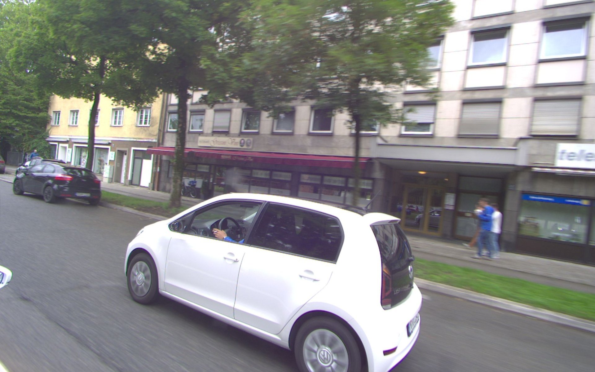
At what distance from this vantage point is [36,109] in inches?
1239

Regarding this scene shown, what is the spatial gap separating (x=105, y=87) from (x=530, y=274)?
17801mm

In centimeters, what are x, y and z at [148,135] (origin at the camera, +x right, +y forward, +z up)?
(-1107, 2256, 417)

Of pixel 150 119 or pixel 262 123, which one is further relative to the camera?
pixel 150 119

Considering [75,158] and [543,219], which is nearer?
[543,219]

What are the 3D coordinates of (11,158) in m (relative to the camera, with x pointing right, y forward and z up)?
(-33.01, 35.17, 4.00)

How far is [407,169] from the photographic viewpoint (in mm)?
14919

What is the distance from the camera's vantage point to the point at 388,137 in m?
13.8

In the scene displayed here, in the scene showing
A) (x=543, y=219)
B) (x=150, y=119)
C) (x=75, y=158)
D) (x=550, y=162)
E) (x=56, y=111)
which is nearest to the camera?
(x=550, y=162)

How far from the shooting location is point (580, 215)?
11164 mm

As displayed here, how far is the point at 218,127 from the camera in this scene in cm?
1909

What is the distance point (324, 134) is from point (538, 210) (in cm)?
941

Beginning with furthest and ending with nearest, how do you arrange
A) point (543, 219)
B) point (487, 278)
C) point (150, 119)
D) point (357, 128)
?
point (150, 119) → point (543, 219) → point (357, 128) → point (487, 278)

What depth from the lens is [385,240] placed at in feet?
7.78

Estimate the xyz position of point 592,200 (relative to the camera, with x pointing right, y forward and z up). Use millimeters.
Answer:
(9983, 10384, -201)

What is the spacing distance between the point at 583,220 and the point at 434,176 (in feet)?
26.0

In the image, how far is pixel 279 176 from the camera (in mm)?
16829

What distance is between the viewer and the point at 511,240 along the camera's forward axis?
11.4 meters

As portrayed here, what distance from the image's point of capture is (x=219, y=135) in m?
19.1

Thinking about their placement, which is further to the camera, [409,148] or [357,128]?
[409,148]

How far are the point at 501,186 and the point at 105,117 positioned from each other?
28.6 m

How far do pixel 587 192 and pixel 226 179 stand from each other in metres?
16.5

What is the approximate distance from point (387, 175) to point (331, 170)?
271 cm
